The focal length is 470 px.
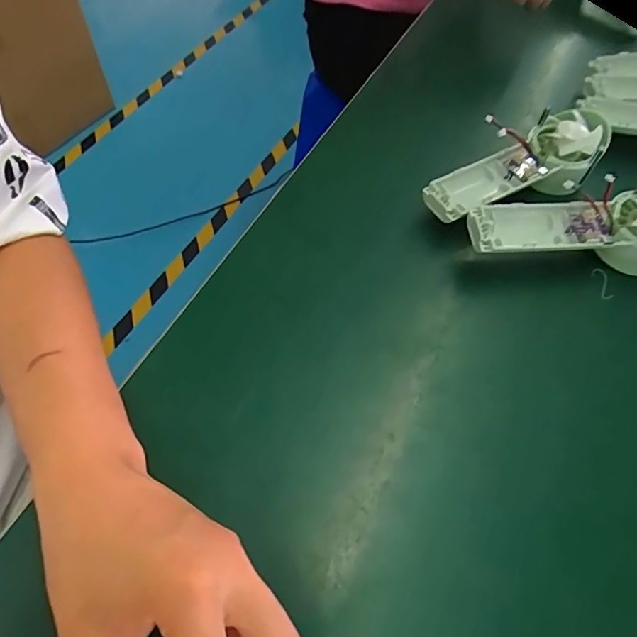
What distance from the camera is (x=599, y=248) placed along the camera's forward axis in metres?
0.356

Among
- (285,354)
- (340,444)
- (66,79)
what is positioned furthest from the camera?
(66,79)

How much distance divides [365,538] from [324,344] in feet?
0.439

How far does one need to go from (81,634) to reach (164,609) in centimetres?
4.1

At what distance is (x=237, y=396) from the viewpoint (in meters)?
0.337

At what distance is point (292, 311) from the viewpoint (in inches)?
14.29

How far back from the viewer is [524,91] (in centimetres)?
57.5

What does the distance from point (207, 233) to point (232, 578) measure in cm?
130.3

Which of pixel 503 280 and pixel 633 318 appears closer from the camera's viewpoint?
pixel 633 318

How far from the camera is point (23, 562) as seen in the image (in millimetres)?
344

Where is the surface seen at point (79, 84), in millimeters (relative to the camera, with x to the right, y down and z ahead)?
(-802, -783, 1576)

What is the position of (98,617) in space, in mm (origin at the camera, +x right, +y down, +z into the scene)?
(-92, 125, 196)

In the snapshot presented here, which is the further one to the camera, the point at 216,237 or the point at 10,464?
the point at 216,237

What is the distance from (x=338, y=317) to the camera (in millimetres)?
353

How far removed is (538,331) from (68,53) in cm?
174.3

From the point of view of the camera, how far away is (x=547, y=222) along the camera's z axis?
14.46 inches

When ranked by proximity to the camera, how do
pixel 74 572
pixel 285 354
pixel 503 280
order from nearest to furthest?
1. pixel 74 572
2. pixel 285 354
3. pixel 503 280

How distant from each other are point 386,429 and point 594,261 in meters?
0.218

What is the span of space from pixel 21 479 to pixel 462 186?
43.4 cm

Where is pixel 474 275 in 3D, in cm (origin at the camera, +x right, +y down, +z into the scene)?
(13.2, -3.6, 40.0)

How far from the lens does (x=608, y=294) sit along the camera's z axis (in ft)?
1.197

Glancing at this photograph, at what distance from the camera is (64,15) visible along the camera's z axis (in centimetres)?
145.0

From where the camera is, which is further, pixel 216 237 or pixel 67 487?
pixel 216 237
